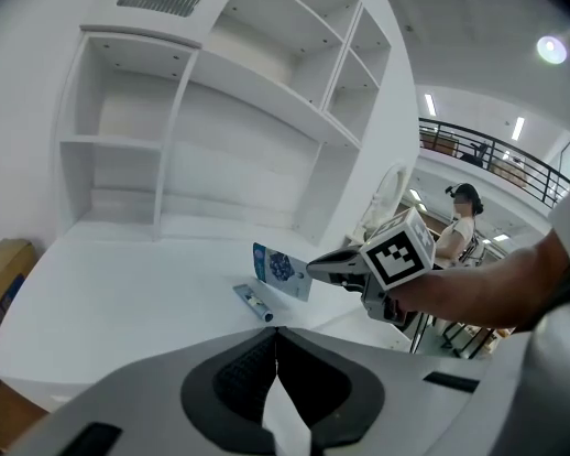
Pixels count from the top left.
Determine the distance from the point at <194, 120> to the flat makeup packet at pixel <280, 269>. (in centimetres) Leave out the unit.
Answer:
60.1
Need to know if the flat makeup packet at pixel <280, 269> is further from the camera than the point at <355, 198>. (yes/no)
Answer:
no
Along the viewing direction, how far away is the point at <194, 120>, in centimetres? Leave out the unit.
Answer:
51.1
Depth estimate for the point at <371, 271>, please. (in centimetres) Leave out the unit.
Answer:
20.8
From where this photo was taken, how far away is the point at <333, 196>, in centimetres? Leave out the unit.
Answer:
79.9
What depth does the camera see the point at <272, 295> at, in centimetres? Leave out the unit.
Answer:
36.7
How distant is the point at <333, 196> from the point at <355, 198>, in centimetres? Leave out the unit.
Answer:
62.7
